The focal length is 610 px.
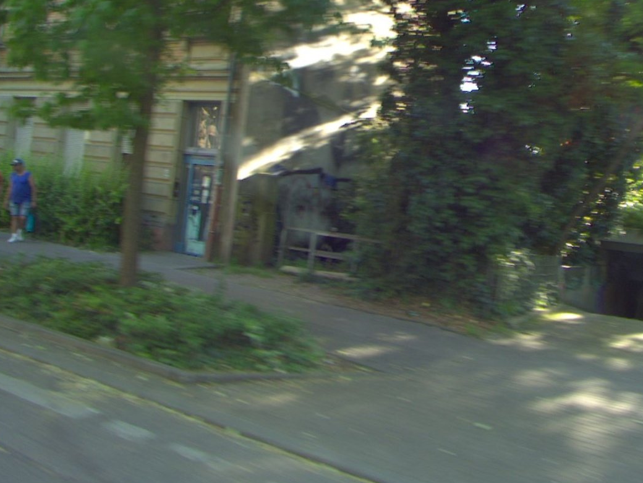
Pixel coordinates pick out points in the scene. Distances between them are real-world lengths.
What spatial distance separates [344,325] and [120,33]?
478cm

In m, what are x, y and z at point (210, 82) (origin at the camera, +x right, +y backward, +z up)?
(-2.53, -14.40, 3.54)

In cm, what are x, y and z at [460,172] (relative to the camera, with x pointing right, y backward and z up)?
(247, -1062, 118)

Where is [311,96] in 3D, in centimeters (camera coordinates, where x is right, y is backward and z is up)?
(-21, -1581, 358)

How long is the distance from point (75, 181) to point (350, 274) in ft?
23.5

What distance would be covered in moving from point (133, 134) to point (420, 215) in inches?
192

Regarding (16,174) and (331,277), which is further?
(16,174)

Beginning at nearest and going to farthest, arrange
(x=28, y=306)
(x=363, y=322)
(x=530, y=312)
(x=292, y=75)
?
(x=292, y=75), (x=28, y=306), (x=363, y=322), (x=530, y=312)

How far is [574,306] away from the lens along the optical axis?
16603mm

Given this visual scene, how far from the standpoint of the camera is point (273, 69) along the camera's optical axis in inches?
277

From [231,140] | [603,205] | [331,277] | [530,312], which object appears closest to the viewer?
[530,312]

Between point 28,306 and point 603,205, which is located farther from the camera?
point 603,205

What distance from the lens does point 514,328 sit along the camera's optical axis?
34.0 feet

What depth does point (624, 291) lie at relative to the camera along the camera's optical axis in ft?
95.0

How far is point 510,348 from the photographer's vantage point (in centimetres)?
864

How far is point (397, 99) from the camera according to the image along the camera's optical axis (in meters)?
11.1

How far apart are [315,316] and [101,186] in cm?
746

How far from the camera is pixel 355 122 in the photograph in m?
17.8

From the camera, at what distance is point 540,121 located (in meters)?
9.33

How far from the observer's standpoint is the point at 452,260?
34.8 ft

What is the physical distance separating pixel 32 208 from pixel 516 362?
1121cm

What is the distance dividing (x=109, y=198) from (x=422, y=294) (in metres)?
7.40

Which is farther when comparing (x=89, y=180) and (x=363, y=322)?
(x=89, y=180)
